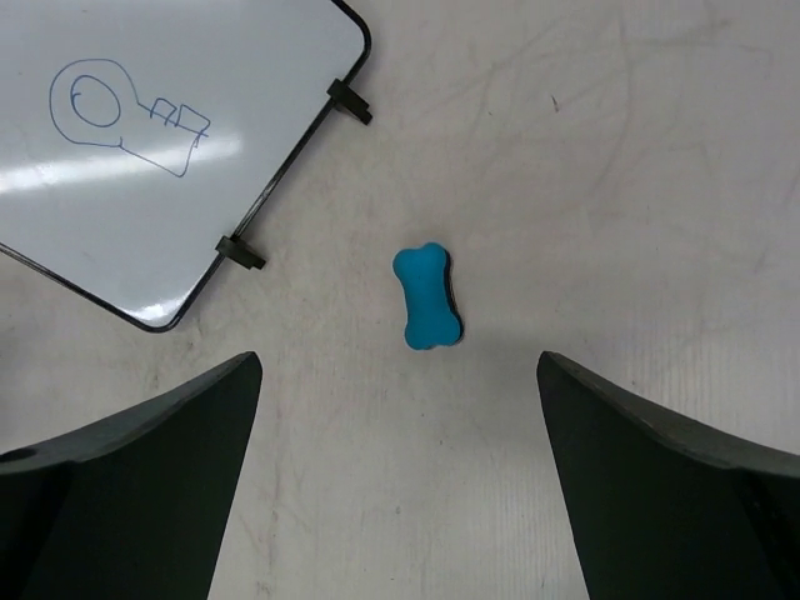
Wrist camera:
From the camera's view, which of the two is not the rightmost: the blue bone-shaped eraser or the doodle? the doodle
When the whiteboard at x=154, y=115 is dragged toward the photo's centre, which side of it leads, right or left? right
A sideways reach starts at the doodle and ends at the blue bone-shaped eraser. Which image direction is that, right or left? right
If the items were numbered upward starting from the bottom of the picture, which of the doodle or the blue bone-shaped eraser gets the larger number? the doodle
